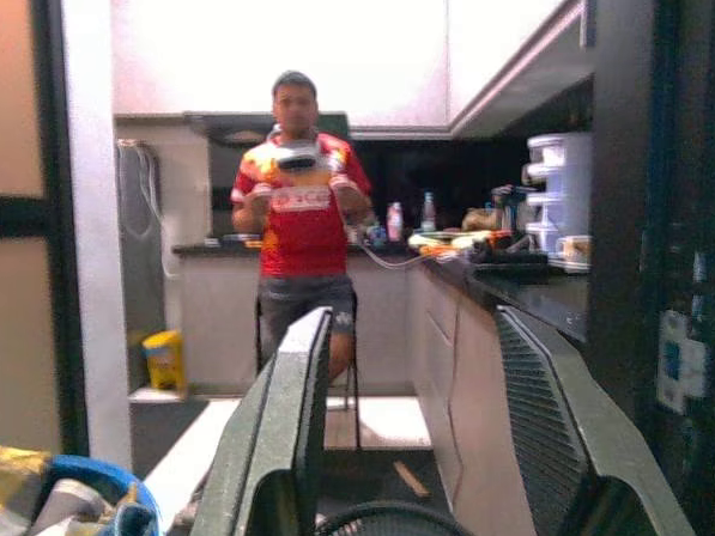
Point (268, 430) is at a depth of 7.5 cm.
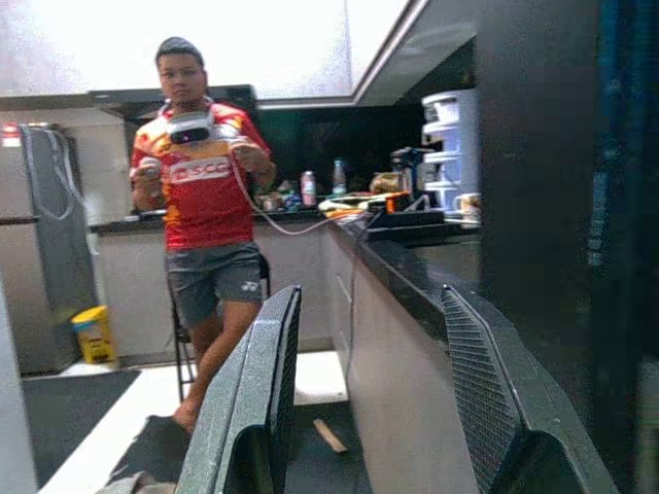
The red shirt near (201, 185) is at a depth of 130.2 cm.
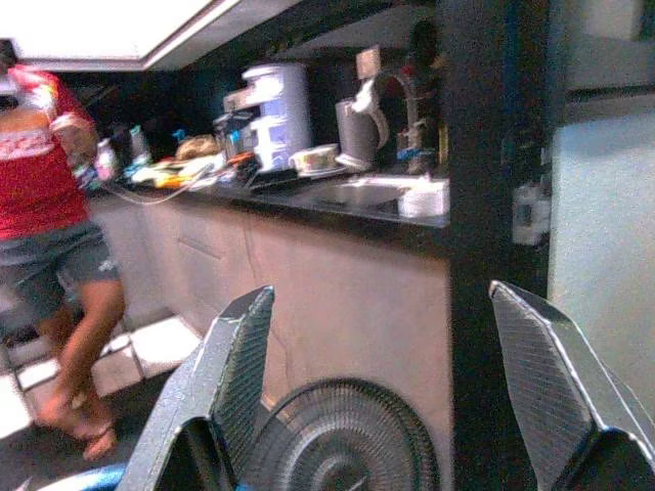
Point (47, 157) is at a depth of 119.8 cm.
